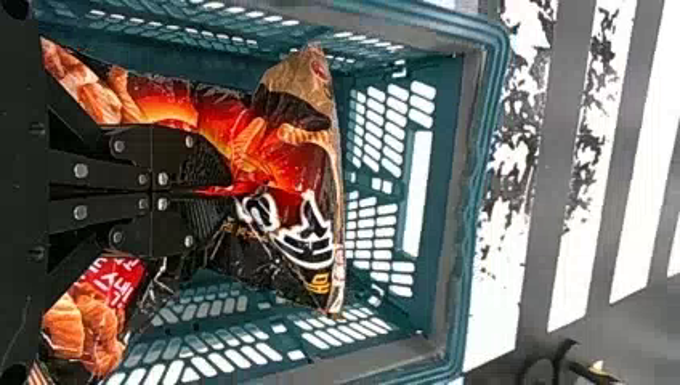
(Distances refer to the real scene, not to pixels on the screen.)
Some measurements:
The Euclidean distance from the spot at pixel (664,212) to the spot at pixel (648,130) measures 0.8 m.
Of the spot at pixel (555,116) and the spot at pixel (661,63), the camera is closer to the spot at pixel (555,116).
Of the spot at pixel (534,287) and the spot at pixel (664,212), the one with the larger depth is the spot at pixel (664,212).
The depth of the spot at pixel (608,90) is 1.9 m.
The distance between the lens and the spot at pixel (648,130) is 2.3 m.
